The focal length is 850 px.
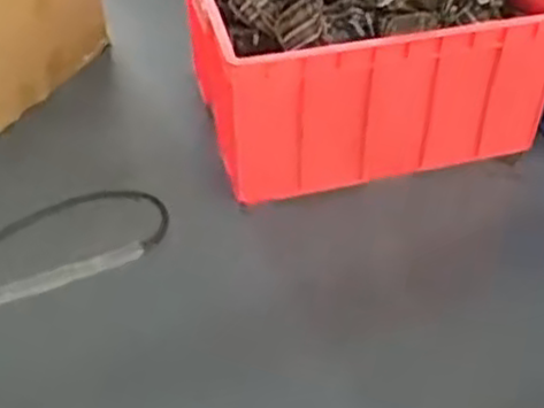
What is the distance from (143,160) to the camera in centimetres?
209.6

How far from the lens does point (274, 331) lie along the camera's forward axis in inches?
65.67

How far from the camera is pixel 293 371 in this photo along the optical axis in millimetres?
1672

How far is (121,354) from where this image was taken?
1641mm

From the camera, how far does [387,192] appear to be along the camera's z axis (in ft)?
5.676

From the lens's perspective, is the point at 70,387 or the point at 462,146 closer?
the point at 70,387

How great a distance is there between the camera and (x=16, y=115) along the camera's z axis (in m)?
1.918

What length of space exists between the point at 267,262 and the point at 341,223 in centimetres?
16.5

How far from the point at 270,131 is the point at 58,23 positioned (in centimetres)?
61.1

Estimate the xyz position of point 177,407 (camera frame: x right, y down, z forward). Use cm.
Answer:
(-17.5, 38.3, 166.1)

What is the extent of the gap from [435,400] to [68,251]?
0.790 metres

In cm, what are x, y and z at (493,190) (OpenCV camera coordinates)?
(45.3, -2.8, 171.1)

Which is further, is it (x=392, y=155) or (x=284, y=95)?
(x=392, y=155)

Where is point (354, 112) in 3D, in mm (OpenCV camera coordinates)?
(163, -180, 1651)

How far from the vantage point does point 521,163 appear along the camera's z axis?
1.834m

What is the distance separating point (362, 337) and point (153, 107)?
0.824 m

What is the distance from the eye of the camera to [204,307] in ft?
5.457

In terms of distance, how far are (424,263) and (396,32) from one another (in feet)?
1.493

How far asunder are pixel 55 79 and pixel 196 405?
0.814m

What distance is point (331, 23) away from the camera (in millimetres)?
1615
